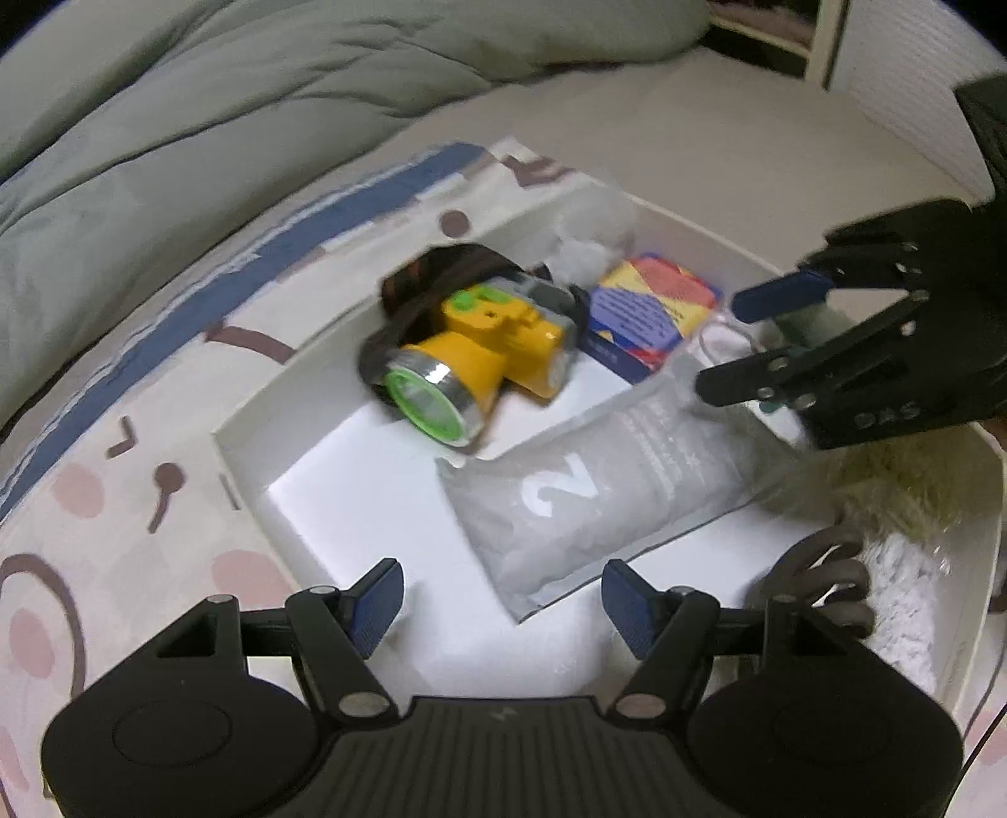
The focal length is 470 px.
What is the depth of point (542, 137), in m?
0.41
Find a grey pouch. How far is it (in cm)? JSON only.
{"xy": [617, 481], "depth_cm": 18.8}
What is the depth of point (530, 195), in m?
0.31
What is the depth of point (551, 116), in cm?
43.8
